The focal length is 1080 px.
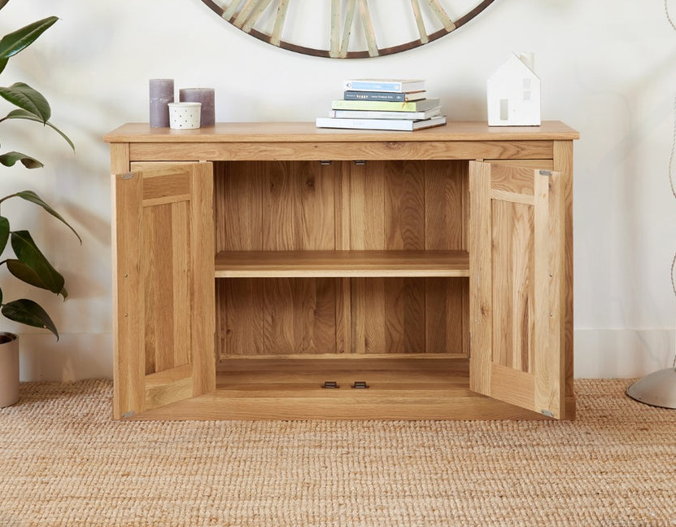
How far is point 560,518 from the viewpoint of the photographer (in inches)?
93.0

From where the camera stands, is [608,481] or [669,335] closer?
[608,481]

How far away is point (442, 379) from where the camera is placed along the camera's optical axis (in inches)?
125

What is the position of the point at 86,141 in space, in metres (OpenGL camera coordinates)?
(-0.79, 0.38, -3.41)

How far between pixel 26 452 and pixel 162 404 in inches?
14.7

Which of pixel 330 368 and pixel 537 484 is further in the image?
pixel 330 368

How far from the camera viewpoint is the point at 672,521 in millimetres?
2340

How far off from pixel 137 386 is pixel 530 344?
1061 millimetres

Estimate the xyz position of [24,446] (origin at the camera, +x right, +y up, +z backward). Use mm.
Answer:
(-823, -481, -2859)

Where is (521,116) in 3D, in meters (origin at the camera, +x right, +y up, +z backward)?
(0.51, 0.41, -3.02)

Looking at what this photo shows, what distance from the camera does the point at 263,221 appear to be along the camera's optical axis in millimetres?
3387

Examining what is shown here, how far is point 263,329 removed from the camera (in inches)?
136

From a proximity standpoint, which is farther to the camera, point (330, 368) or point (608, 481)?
point (330, 368)

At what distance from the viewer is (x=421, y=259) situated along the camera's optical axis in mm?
3217

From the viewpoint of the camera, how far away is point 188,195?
296 cm

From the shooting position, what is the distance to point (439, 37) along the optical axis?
3339 mm

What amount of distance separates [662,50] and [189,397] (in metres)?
1.78

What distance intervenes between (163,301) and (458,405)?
0.87 metres

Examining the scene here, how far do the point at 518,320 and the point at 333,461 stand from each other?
2.08ft

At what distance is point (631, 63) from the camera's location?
336cm

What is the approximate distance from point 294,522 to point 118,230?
0.93 m
